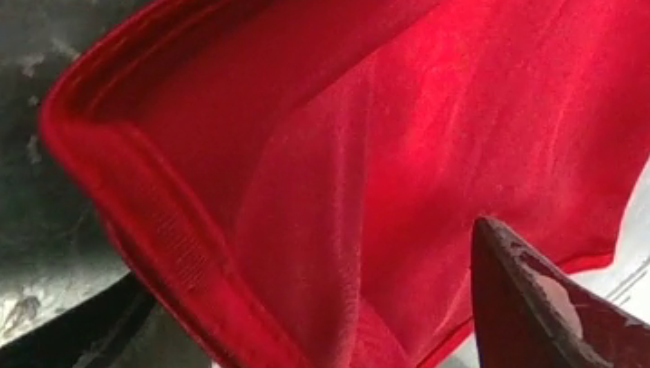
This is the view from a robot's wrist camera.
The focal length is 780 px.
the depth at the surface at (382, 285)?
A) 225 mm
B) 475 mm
A
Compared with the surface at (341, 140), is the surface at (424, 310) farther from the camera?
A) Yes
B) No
A
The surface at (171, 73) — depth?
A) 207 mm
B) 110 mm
B
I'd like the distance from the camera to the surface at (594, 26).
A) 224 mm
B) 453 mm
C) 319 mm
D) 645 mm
A
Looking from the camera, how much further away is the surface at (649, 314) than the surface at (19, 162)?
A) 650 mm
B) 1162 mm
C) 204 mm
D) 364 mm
A
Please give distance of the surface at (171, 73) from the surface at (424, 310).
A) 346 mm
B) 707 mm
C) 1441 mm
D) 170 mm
D
